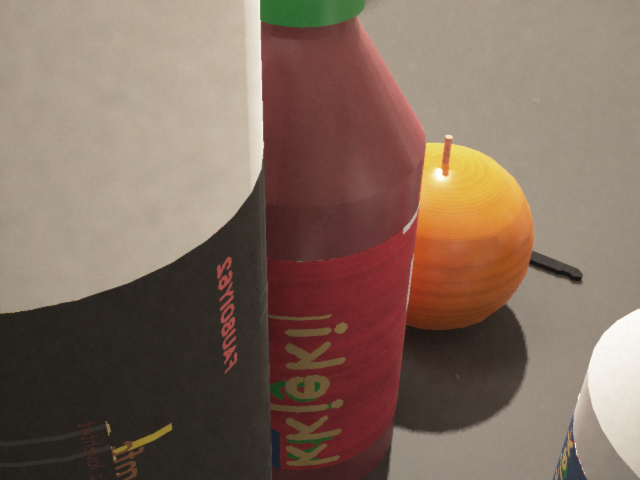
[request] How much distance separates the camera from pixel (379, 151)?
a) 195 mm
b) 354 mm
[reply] a)
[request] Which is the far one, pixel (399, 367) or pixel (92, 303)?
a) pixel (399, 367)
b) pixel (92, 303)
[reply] a)
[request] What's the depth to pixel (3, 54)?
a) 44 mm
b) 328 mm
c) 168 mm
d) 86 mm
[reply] d)
